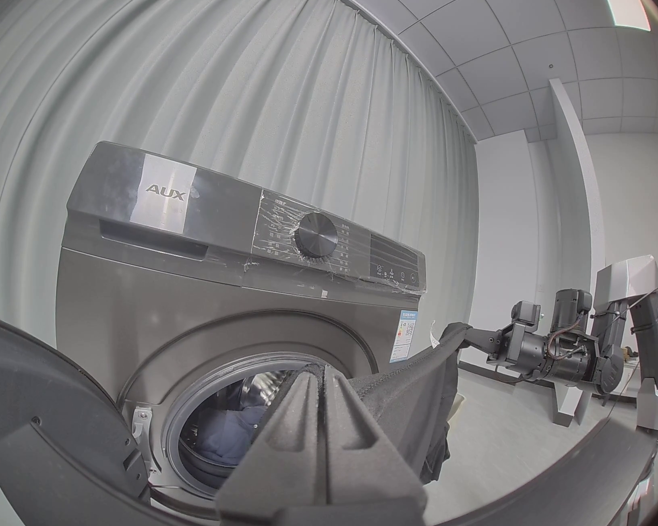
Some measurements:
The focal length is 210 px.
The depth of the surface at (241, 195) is 0.224 meters.
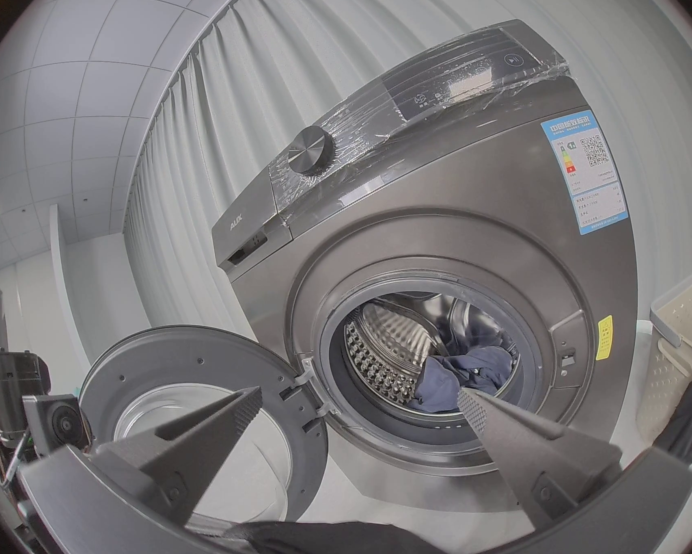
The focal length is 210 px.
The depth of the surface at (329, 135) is 0.214 meters.
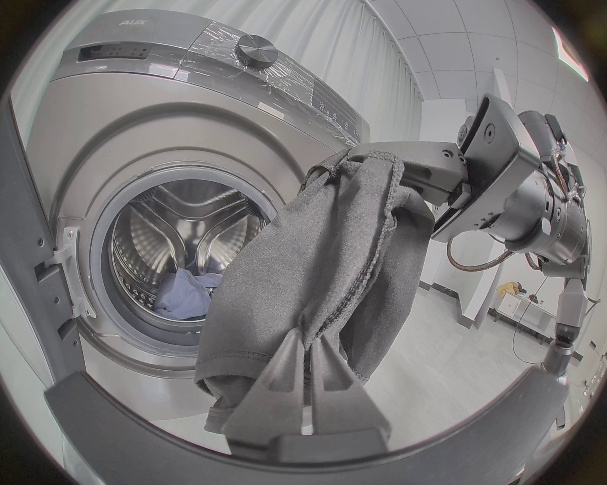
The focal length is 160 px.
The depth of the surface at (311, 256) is 0.096 meters.
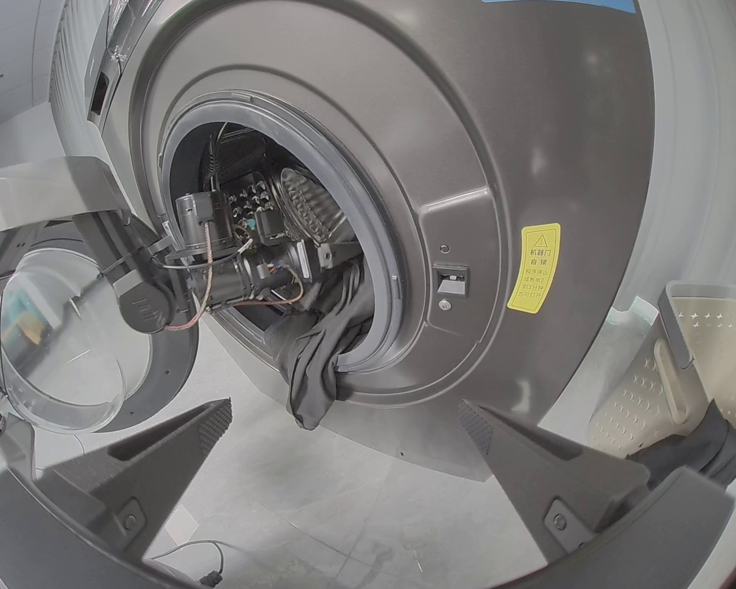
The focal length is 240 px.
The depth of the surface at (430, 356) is 0.209 meters.
